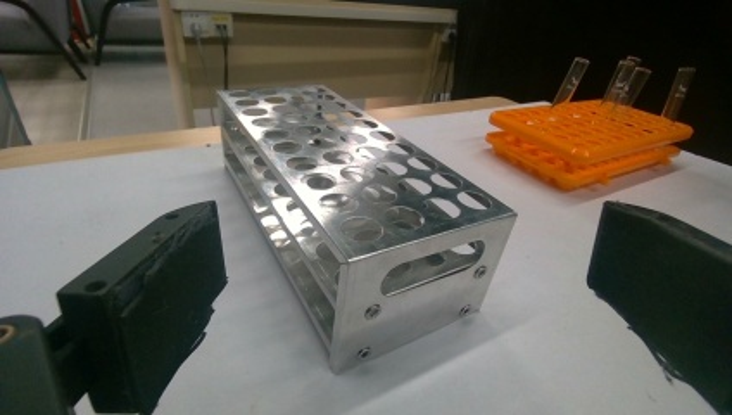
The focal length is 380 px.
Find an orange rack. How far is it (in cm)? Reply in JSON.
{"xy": [582, 142], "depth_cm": 37.7}
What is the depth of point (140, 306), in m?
0.061
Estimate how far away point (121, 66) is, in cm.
320.9
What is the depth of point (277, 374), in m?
0.184
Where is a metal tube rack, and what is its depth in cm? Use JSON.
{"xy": [387, 232], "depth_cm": 16.9}
